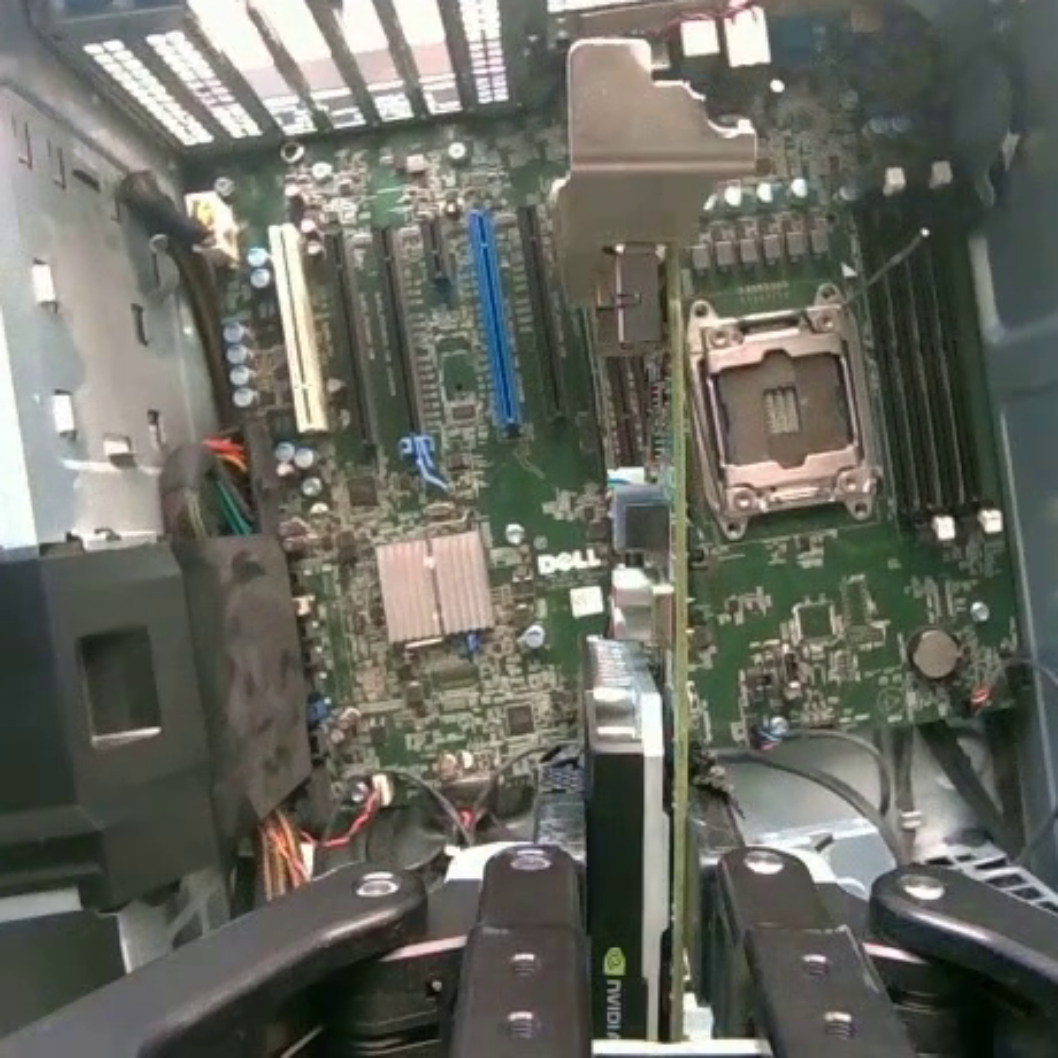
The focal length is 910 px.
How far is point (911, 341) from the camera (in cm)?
39.0
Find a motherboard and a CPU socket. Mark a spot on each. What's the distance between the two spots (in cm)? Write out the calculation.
Motherboard: pixel (463, 470), depth ≈ 38.7 cm
CPU socket: pixel (780, 408), depth ≈ 38.8 cm
Offset in the image plane ≈ 13.8 cm
Depth offset = 38.8 - 38.7 = 0.1 cm
Distance = √(offset in the image plane² + depth offset²) = √(13.8² + 0.1²) = 13.8 cm
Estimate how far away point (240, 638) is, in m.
0.30
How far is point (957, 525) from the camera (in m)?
0.38
